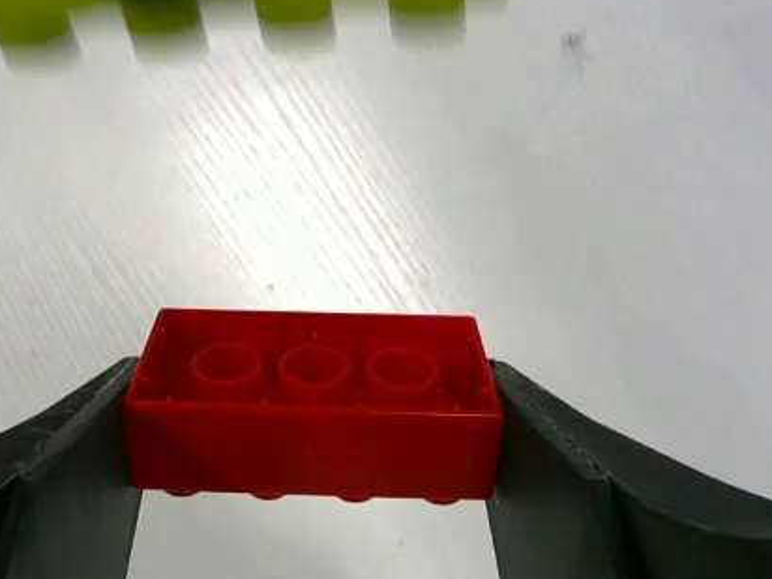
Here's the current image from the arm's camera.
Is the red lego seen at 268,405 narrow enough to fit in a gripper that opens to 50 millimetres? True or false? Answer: True.
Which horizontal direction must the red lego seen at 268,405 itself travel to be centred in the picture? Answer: Right.
